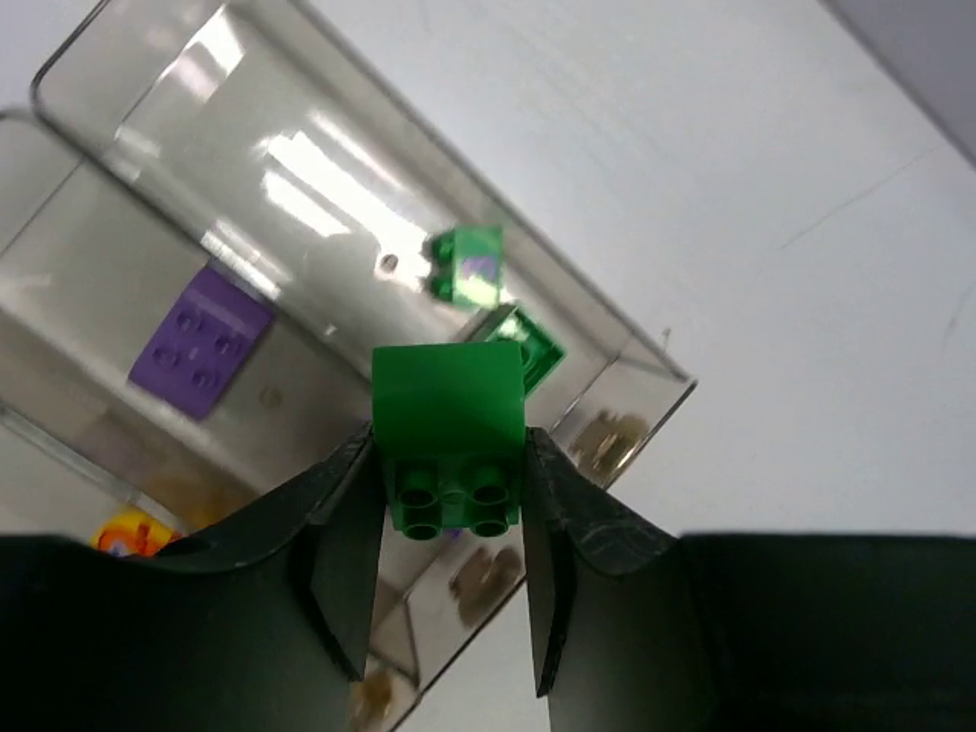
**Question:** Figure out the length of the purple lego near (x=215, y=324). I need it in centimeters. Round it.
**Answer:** ~5 centimeters.

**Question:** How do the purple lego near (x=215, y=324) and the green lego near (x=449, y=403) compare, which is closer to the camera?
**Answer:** The green lego.

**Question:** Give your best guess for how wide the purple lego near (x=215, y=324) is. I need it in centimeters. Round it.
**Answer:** ~3 centimeters.

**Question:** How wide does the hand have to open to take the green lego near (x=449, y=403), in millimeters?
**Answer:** ~32 millimeters.

